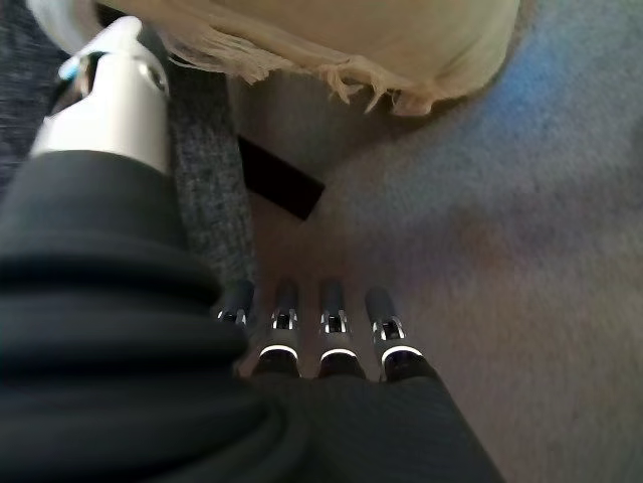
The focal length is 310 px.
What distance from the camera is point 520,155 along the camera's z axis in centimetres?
33.9

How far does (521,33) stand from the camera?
12.78 inches

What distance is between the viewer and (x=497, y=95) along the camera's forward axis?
0.337 m

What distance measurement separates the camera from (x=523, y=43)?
327 mm

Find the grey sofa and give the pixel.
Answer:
[206,192]
